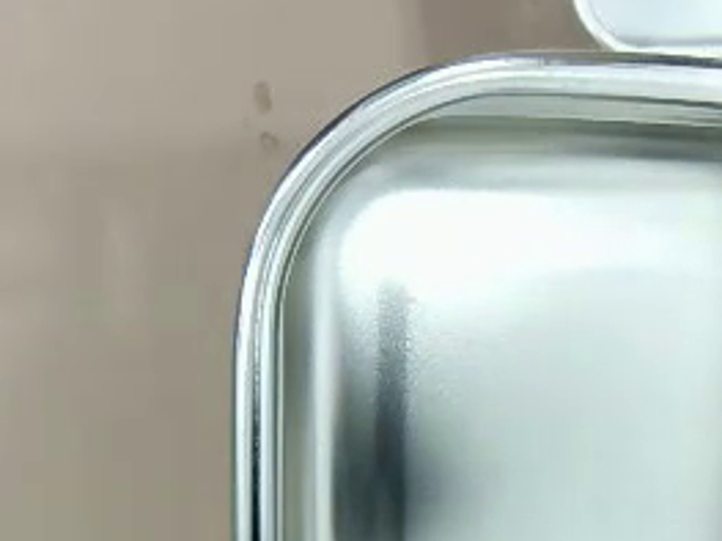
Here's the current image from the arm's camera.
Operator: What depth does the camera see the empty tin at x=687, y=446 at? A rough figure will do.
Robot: 23 cm.
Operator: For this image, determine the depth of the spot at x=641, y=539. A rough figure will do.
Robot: 24 cm.
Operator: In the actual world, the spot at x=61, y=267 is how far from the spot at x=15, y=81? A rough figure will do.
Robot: 6 cm.
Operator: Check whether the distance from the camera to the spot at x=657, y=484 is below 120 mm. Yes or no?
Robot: No.
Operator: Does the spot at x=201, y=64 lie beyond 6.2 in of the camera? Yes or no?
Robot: Yes.
